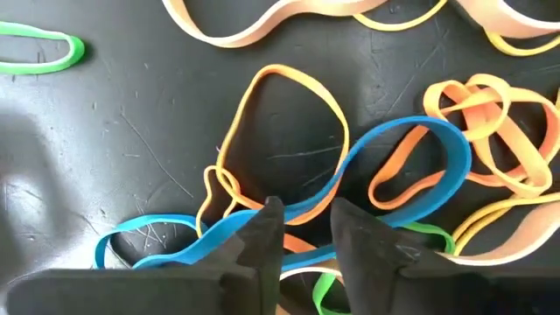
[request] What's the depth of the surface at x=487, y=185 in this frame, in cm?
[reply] 11.0 cm.
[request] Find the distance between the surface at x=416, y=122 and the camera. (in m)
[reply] 0.107 m.
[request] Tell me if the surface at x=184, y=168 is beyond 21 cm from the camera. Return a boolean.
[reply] False
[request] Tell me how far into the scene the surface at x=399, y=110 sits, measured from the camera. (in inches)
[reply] 4.5 in.
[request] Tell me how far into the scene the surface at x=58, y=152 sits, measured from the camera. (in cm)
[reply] 13.8 cm.
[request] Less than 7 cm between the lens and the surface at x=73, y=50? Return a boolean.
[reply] False
